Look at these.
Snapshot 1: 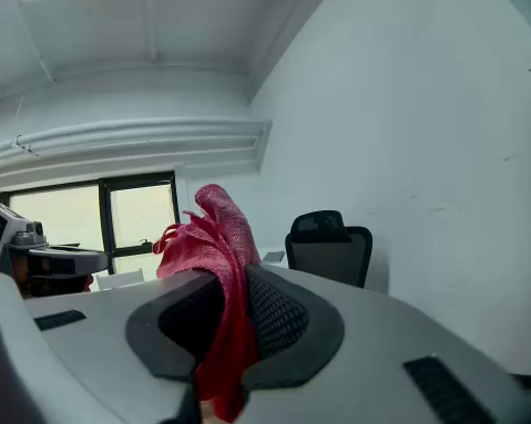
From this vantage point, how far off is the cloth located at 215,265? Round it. I'd say 0.1m.
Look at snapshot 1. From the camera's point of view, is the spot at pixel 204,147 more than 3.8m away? no
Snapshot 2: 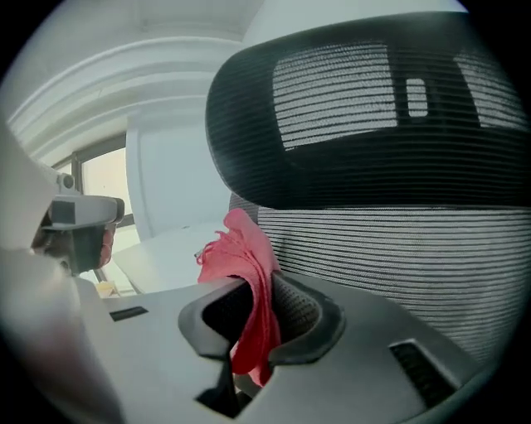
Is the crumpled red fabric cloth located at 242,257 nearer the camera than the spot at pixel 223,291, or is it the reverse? The spot at pixel 223,291.
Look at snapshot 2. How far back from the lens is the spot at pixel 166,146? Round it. It's about 0.8m away.
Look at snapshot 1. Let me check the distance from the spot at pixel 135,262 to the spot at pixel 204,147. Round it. Around 1.6m.
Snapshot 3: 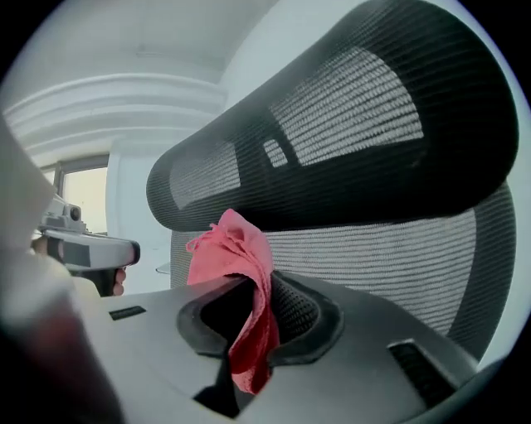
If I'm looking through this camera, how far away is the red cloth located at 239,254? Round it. 0.1m from the camera.
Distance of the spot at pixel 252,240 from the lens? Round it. 0.1m, roughly.
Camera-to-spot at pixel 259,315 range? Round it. Approximately 0.1m.
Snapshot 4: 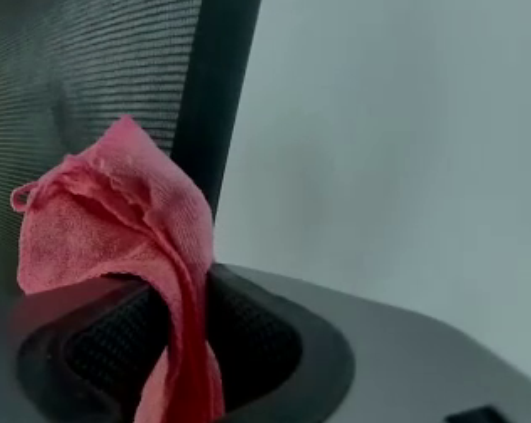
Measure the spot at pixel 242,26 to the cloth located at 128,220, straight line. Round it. They're about 0.1m apart.
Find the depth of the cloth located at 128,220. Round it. 0.1m from the camera.
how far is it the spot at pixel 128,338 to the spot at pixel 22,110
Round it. About 0.2m, straight-line.
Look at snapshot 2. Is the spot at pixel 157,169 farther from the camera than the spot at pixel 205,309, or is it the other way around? The spot at pixel 157,169 sits farther back.
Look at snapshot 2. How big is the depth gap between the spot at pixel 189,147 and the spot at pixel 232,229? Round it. Roughly 0.8m farther from the camera.
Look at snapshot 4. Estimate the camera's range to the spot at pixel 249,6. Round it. Estimated at 0.1m.
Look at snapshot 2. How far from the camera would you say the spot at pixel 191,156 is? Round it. About 0.9m.
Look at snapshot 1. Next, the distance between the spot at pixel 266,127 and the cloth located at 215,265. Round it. About 1.9m, straight-line.
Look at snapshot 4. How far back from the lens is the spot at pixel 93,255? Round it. I'd estimate 0.1m.
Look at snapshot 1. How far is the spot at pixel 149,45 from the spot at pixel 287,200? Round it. They're about 2.5m apart.
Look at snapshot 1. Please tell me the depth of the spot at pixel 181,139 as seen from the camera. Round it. 1.5m or so.
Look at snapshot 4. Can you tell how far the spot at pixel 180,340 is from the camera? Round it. 0.1m from the camera.
